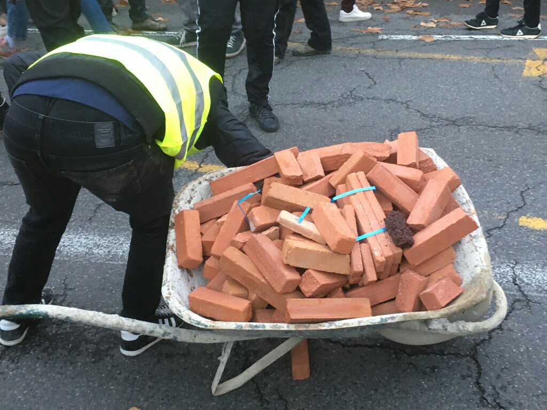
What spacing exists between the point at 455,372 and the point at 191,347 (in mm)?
1349

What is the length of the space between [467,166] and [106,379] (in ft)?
9.85

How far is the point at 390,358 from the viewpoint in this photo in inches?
97.0

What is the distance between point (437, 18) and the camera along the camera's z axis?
7117mm

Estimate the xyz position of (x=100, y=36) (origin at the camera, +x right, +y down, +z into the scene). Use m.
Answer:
(-0.73, -0.71, 2.05)

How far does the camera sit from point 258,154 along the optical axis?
92.9 inches

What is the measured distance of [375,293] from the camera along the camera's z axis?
2.12 metres

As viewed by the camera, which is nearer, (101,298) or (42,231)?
(42,231)

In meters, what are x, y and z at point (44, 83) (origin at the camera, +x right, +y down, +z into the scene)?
(-0.86, -0.46, 1.81)

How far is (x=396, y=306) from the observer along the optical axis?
207 centimetres

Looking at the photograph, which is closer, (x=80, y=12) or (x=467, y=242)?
(x=467, y=242)

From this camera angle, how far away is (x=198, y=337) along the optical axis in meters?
2.04

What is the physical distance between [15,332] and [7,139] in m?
1.17

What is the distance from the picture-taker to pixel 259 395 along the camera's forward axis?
2354 millimetres

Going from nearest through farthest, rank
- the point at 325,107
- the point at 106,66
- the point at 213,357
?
the point at 106,66 → the point at 213,357 → the point at 325,107

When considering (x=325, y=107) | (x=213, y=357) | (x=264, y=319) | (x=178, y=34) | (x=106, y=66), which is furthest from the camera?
(x=178, y=34)

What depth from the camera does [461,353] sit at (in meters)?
2.46

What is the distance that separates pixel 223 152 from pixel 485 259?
126 centimetres

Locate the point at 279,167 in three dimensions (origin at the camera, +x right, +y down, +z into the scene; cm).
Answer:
(3, -18, 239)

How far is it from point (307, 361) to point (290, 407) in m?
0.22

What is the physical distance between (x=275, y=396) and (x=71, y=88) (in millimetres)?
1647

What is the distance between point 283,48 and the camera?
582 centimetres

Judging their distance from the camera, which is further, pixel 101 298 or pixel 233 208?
pixel 101 298
